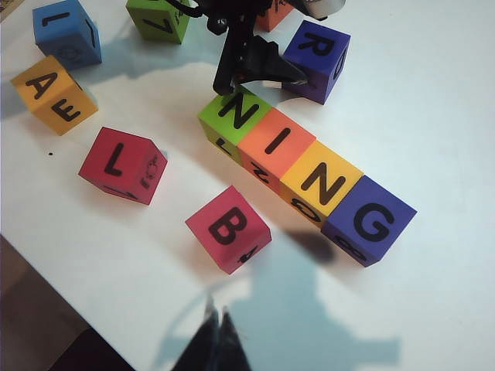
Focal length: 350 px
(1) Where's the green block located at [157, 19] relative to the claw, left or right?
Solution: left
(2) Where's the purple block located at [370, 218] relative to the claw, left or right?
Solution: right
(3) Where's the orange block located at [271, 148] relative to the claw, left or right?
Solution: right
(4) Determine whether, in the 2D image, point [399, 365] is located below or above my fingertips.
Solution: below
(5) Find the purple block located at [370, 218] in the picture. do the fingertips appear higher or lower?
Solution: lower
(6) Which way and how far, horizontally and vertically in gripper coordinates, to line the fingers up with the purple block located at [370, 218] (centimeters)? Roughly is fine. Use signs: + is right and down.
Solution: 10, 9
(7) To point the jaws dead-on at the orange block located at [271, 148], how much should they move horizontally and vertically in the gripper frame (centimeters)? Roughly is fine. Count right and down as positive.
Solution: 2, 5
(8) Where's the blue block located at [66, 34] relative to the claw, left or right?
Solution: left
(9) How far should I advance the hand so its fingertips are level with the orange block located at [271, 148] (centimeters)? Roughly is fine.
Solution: 22
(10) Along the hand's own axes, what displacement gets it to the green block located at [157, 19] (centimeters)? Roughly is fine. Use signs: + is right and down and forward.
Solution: -10, -3, 36
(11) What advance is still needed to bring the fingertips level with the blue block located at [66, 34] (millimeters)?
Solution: 333
